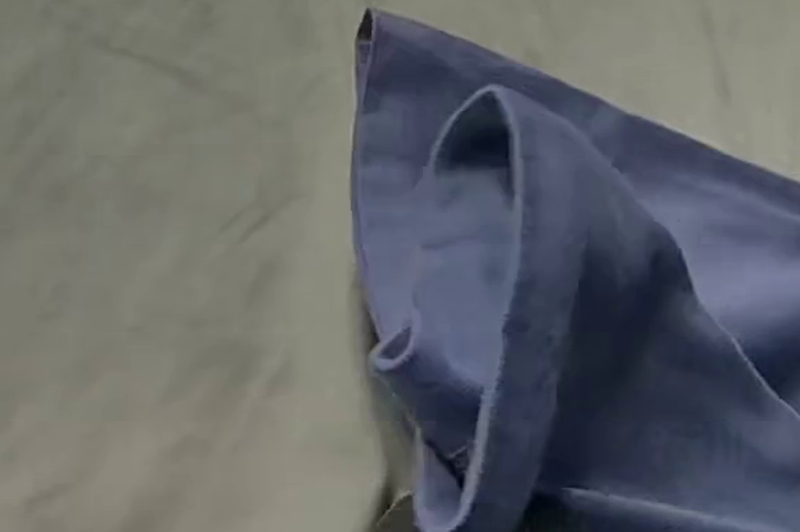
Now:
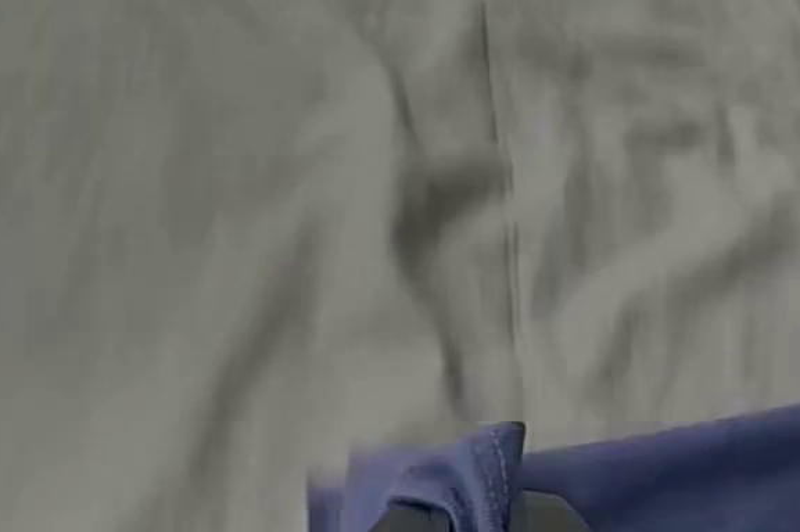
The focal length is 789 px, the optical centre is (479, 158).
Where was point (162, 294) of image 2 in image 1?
[80, 272]
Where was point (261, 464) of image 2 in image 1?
[111, 515]
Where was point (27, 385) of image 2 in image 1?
out of view
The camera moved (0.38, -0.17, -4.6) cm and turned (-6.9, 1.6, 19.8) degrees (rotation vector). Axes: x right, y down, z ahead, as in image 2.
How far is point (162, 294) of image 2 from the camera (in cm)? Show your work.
Same point in image 1: (80, 272)
Lens distortion: too large to triangulate
Depth by eye ≈ 23.3 cm
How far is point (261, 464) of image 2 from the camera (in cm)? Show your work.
Same point in image 1: (111, 515)
Lens distortion: too large to triangulate
Depth by eye ≈ 20.6 cm
